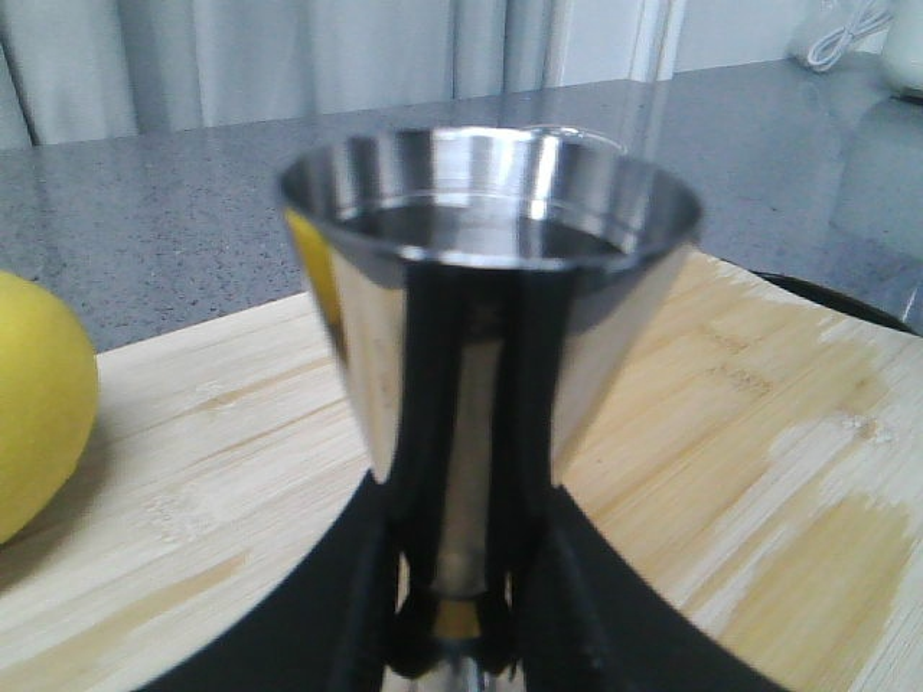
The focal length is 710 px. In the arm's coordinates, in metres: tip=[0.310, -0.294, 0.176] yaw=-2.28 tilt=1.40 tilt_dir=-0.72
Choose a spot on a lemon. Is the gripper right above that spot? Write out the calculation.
Lemon: at (49, 389)
Going straight down, the gripper lands at: (459, 519)
Offset right in the image ≈ -0.090 m
Offset up in the image ≈ 0.045 m
Image right, in the arm's axes = (cos(yaw), sin(yaw)) = (cos(-2.28), sin(-2.28)) = (-0.651, -0.759)
Image up, in the arm's axes = (-sin(yaw), cos(yaw)) = (0.759, -0.651)
Move = offset right × image right + offset up × image up = -0.090 × (-0.651, -0.759) + 0.045 × (0.759, -0.651) = (0.093, 0.039) m
New position = tip + move = (0.310, -0.294) + (0.093, 0.039) = (0.403, -0.255) m
Length of the move = √(0.093² + 0.039²) = 0.101 m
Lined up (within 0.02 m)? 0.101 ≥ 0.02, so no
